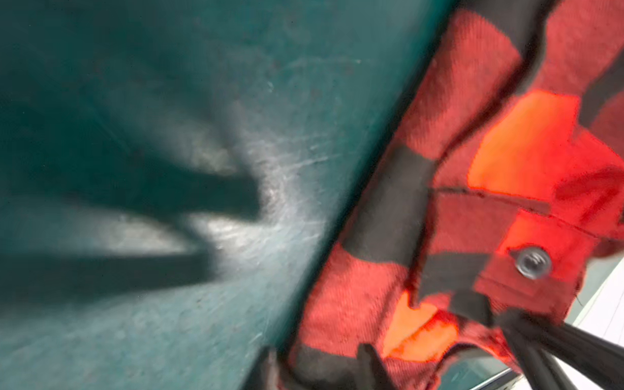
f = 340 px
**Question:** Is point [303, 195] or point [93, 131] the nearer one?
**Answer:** Between point [303, 195] and point [93, 131], the one closer to the camera is point [93, 131].

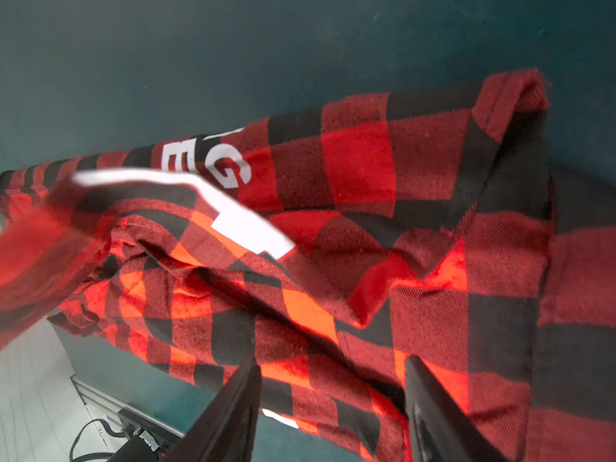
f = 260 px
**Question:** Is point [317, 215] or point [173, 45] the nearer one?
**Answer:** Between point [317, 215] and point [173, 45], the one closer to the camera is point [317, 215].

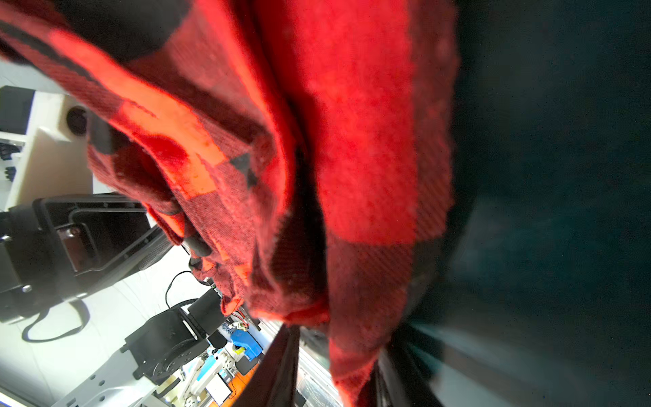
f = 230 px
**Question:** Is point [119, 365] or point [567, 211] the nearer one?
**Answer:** Between point [119, 365] and point [567, 211], the one closer to the camera is point [567, 211].

